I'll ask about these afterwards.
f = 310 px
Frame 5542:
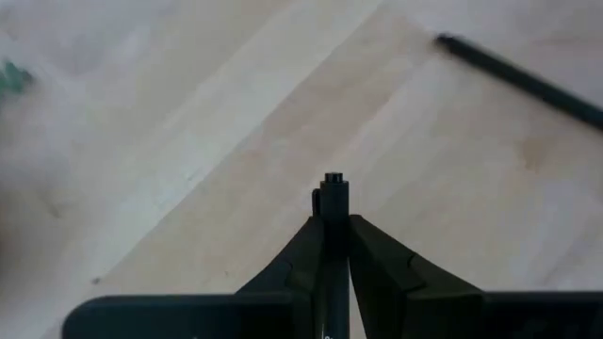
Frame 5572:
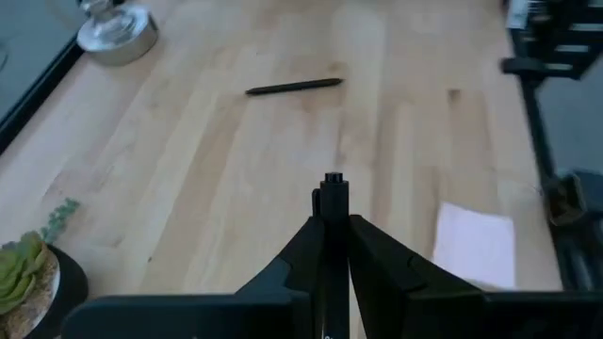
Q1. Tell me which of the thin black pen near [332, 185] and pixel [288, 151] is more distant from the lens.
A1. pixel [288, 151]

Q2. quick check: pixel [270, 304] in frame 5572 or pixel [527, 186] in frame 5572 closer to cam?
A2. pixel [270, 304] in frame 5572

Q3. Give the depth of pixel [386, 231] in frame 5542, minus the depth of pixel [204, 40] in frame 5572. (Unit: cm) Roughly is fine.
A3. -36 cm

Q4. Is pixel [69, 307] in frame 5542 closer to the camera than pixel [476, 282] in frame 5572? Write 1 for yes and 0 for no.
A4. 1

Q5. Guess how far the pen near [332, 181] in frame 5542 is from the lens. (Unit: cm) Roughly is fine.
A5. approx. 10 cm

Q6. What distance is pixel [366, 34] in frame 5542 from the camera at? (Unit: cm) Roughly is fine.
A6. approx. 19 cm

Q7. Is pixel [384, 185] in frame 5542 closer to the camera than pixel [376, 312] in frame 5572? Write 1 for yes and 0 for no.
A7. 0

